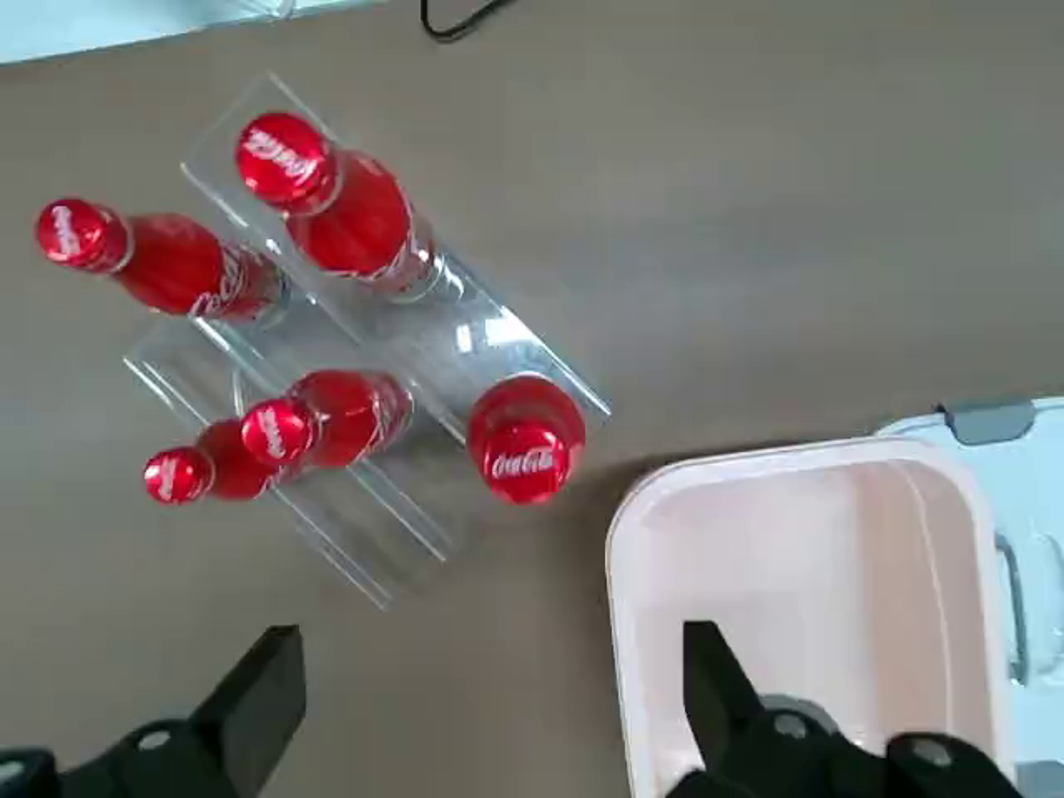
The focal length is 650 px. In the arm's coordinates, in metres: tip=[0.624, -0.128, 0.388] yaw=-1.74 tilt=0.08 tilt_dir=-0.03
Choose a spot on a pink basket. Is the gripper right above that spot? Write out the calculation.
Pink basket: at (620, 617)
Where the gripper would land: (530, 450)
Offset right in the image ≈ 0.058 m
Offset up in the image ≈ -0.088 m
Image right, in the arm's axes = (cos(yaw), sin(yaw)) = (cos(-1.74), sin(-1.74)) = (-0.168, -0.986)
Image up, in the arm's axes = (-sin(yaw), cos(yaw)) = (0.986, -0.168)
Move = offset right × image right + offset up × image up = 0.058 × (-0.168, -0.986) + (-0.088) × (0.986, -0.168) = (-0.097, -0.042) m
Goal = tip + move = (0.624, -0.128) + (-0.097, -0.042) = (0.527, -0.170) m
Distance to move = √((-0.097)² + (-0.042)²) = 0.106 m
Lined up (within 0.02 m)? 0.106 ≥ 0.02, so no
